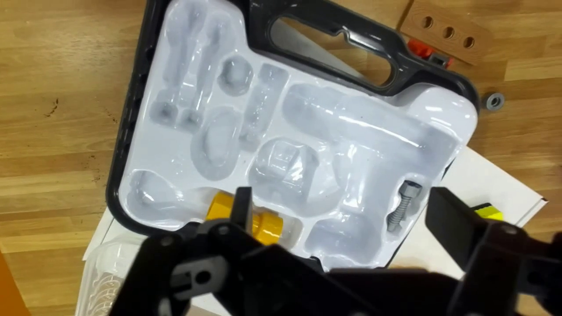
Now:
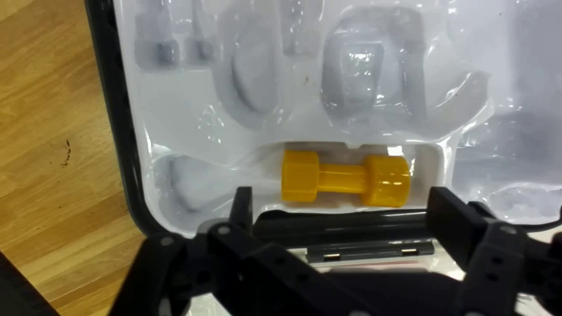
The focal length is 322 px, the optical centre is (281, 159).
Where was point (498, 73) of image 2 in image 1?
[358, 190]
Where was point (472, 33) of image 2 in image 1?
[350, 164]
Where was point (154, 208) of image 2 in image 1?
[122, 196]
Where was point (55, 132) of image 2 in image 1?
[50, 89]
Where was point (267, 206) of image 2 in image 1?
[195, 218]
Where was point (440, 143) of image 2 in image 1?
[303, 221]
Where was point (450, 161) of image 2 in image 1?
[309, 231]
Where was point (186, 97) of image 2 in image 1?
[170, 143]
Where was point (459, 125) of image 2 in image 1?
[320, 213]
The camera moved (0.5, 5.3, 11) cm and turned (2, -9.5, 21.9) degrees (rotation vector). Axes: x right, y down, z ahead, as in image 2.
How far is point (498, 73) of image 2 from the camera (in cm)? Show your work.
Same point in image 1: (358, 190)
Lens distortion: small
Corrected for the turn = (358, 190) rotated by (-2, 9.5, -21.9) degrees = (425, 160)
Parallax in y = 160 - 73 = 87 px
Pixels from centre = 160 - 159 = 1 px
Depth = (focal length · move down - pixels from centre · move ahead) / parallax = (322 · 5.3 - 1 · 11) / 87 = (1706.6 - 11) / 87 = 1695.6 / 87 = 19.5 cm
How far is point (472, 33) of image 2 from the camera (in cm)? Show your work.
Same point in image 1: (350, 164)
Lens distortion: small
Corrected for the turn = (350, 164) rotated by (-2, 9.5, -21.9) degrees = (406, 138)
Parallax in y = 138 - 33 = 105 px
Pixels from centre = 138 - 159 = -21 px
Depth = (focal length · move down - pixels from centre · move ahead) / parallax = (322 · 5.3 - (-21) · 11) / 105 = (1706.6 - (-231)) / 105 = 1937.6 / 105 = 18.5 cm
